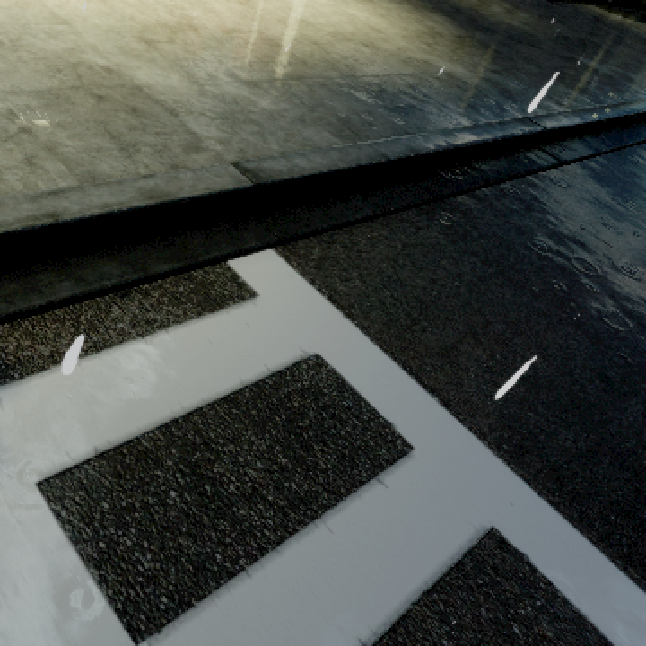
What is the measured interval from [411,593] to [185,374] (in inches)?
63.1

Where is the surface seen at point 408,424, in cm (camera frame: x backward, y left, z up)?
(-349, -49, -62)

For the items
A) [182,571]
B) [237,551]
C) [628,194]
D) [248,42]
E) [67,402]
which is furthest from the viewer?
[628,194]

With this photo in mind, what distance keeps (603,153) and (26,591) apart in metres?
9.23

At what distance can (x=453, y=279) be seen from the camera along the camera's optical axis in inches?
195

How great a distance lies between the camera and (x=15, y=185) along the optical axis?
3.39 meters

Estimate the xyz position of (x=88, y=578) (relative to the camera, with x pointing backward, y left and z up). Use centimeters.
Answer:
(-214, 95, -104)

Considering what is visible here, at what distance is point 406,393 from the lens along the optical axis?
12.1ft

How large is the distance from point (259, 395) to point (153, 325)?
2.51 ft

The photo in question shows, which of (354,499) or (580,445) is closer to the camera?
(354,499)

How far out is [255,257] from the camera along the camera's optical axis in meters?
4.20

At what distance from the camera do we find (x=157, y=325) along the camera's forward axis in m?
3.33

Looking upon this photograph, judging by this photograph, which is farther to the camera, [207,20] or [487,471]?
[207,20]

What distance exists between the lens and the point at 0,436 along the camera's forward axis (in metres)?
2.43

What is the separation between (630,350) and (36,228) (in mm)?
4612

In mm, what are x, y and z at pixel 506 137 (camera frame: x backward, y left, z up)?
(-7227, -2052, 2104)

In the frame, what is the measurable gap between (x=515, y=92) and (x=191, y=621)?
28.4 feet

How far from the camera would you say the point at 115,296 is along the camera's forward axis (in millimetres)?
3380

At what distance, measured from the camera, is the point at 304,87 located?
248 inches

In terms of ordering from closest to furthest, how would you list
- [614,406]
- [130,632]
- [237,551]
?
[130,632] → [237,551] → [614,406]

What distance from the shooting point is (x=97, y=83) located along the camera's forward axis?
477cm

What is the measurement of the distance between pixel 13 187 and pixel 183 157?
4.46ft
